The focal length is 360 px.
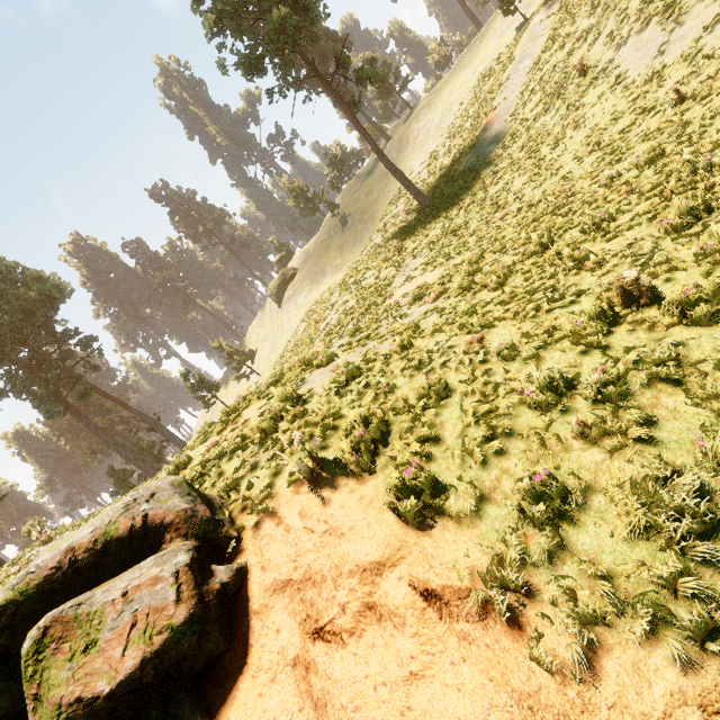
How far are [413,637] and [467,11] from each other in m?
70.2

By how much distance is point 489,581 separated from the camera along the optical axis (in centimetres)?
347

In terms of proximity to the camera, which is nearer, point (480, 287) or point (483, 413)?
point (483, 413)

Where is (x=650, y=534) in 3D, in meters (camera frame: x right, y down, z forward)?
(2.67, 1.61, 3.31)

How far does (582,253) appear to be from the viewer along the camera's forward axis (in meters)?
7.43

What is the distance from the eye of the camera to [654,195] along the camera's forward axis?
791 centimetres

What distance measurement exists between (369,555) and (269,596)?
1.22 m

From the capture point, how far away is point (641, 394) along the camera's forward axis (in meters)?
4.41

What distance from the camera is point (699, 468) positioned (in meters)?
3.57

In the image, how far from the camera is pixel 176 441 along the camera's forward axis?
37.3 meters

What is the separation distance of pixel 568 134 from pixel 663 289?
13168 mm

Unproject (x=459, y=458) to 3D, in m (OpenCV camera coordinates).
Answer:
(1.31, 1.29, 4.73)

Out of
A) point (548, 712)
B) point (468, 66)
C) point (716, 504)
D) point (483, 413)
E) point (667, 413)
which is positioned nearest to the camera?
point (548, 712)

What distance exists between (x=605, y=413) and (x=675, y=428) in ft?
2.13

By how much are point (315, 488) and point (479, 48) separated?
4695 centimetres

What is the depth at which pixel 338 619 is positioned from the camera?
367cm

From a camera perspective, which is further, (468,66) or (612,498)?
(468,66)

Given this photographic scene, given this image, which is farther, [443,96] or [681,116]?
[443,96]

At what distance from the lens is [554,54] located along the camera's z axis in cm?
1958

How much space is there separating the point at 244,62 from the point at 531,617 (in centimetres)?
2863

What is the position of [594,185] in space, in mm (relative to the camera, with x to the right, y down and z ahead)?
(7213, -5379, 11070)

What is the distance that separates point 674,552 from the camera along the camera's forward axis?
10.2ft

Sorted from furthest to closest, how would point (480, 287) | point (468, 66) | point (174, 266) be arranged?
1. point (174, 266)
2. point (468, 66)
3. point (480, 287)
